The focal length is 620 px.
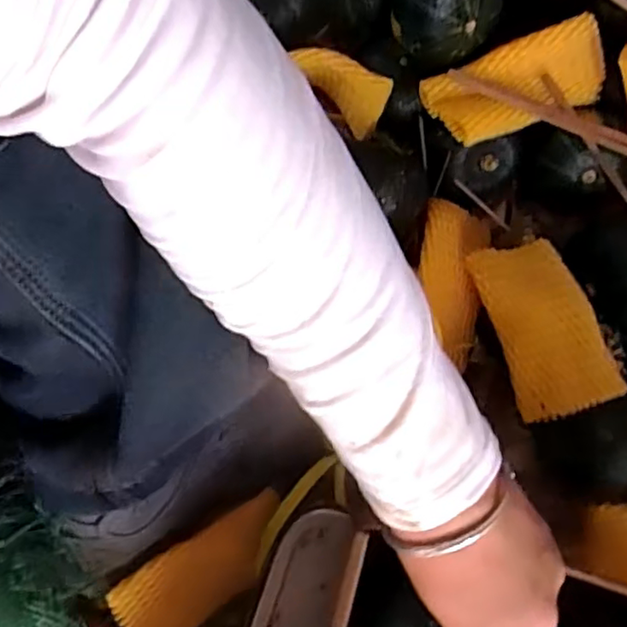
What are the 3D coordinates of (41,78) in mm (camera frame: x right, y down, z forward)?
(-71, -62, 163)

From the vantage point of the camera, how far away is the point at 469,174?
520 millimetres

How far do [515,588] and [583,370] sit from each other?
22.8cm

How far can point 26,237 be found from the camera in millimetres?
275

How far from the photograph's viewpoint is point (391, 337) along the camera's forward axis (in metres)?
0.225

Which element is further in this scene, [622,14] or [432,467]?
[622,14]

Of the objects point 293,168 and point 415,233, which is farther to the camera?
point 415,233

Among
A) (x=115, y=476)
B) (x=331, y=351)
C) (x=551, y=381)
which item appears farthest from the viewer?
(x=551, y=381)

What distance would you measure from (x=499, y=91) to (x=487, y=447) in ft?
1.080

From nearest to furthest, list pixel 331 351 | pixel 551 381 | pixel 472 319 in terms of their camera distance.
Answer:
pixel 331 351 < pixel 551 381 < pixel 472 319

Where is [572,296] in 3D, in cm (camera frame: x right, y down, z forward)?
(19.0, -1.3, 45.7)

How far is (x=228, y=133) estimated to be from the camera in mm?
176

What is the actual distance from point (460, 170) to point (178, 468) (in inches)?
12.83

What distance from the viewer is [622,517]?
48.6cm

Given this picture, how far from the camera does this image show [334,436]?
0.819ft

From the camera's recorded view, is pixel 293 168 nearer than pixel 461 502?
Yes

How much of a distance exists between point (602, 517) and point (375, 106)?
37.3 cm

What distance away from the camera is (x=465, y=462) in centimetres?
25.6

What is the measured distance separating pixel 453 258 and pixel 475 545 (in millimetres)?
269

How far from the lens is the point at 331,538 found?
0.423 m

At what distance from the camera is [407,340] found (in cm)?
23.0

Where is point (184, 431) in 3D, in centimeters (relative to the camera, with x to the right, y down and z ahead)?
(-7.9, 7.2, 38.1)

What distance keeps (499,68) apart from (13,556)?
48.8cm
